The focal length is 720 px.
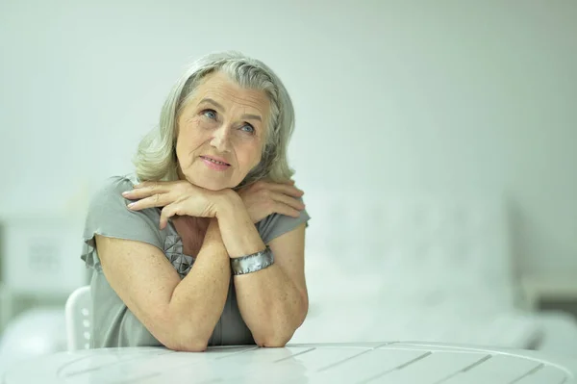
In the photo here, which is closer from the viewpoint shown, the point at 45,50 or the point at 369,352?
the point at 369,352

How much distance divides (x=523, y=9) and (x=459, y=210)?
3.85 ft

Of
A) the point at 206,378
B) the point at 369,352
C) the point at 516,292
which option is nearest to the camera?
the point at 206,378

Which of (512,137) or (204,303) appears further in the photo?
(512,137)

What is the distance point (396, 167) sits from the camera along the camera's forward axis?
391 cm

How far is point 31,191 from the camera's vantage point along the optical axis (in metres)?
3.93

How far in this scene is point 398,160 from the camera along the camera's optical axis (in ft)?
12.8

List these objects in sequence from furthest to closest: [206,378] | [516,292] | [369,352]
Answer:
[516,292]
[369,352]
[206,378]

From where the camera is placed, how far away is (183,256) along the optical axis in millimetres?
1478

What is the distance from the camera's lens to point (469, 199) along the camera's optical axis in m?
3.73

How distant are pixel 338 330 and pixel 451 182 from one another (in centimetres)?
142

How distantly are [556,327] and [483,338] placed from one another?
49 centimetres

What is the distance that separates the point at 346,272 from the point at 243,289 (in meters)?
2.25

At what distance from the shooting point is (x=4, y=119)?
12.8 ft

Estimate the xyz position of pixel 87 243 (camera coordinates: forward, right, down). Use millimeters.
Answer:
(1437, -400, 102)

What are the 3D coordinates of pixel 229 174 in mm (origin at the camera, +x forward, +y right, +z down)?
(1479, -121, -36)

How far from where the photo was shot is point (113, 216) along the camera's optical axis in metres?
1.41

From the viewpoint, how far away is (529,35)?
392 centimetres

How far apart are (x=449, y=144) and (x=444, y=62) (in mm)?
453

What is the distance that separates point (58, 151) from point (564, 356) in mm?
3226

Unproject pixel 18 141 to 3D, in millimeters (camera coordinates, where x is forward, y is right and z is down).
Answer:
(3924, -1468, -272)

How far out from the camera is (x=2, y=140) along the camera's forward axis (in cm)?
392

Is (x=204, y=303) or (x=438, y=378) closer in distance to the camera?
(x=438, y=378)
